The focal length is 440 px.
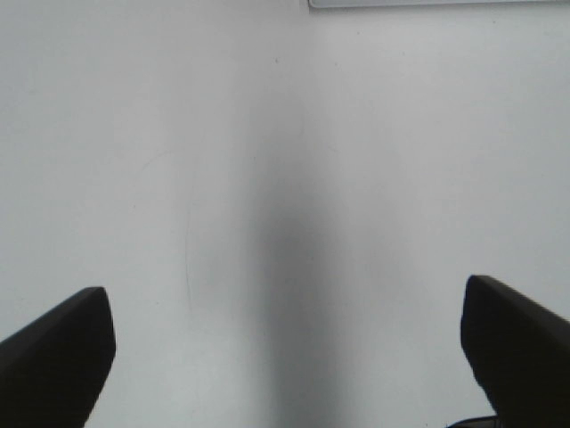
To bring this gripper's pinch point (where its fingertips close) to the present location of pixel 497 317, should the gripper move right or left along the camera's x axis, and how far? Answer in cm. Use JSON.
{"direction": "right", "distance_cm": 5.0}

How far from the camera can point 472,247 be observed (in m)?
0.34

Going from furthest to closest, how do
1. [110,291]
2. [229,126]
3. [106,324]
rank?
[229,126], [110,291], [106,324]

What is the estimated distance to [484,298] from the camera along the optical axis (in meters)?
0.11

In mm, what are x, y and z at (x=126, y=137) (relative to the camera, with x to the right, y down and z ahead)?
(-118, -42, 330)

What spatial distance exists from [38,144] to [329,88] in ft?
0.73

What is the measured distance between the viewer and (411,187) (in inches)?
13.37

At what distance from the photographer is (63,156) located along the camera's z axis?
324mm

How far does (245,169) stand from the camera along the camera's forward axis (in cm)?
33.2

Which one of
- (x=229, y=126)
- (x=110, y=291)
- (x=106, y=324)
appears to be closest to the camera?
(x=106, y=324)

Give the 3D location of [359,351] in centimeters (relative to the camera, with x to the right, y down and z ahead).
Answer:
(5.4, 11.2, 31.5)

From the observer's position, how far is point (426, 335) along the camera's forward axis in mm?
321

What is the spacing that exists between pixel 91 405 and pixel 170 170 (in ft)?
0.77

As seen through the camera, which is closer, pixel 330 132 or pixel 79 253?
pixel 79 253

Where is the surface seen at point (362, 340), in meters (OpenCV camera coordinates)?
(0.056, 0.104, 0.317)

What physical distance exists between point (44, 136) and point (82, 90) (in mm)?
44

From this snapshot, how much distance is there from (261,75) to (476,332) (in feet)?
0.90

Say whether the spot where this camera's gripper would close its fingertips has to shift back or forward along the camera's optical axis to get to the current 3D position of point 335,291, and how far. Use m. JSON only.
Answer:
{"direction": "forward", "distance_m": 0.201}

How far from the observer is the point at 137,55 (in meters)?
0.34

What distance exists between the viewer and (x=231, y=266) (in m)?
0.32

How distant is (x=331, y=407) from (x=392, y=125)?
0.21 meters

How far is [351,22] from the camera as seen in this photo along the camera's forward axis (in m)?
0.36

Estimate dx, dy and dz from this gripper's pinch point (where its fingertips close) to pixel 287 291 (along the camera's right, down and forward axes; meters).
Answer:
(0.003, 0.038, 0.198)

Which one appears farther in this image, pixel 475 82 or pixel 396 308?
pixel 475 82

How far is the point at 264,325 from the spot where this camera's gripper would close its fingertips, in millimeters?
203

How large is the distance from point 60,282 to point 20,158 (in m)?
0.10
